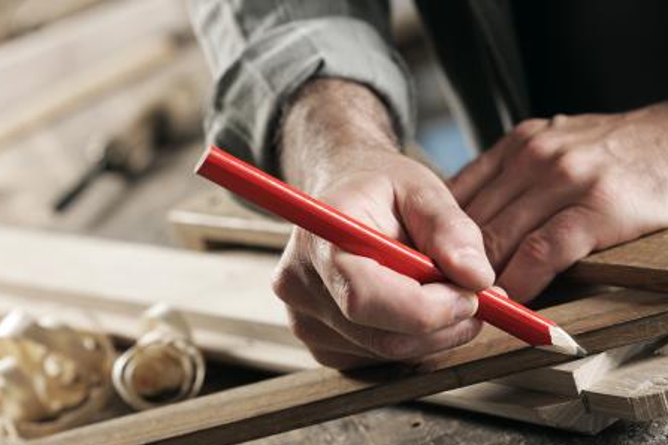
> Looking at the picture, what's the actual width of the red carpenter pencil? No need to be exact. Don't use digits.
one centimetre
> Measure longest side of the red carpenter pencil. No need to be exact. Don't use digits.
sixteen centimetres
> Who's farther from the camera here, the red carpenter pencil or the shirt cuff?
the shirt cuff
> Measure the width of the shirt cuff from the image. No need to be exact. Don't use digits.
ten centimetres
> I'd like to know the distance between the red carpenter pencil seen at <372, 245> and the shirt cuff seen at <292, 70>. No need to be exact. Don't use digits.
nineteen centimetres
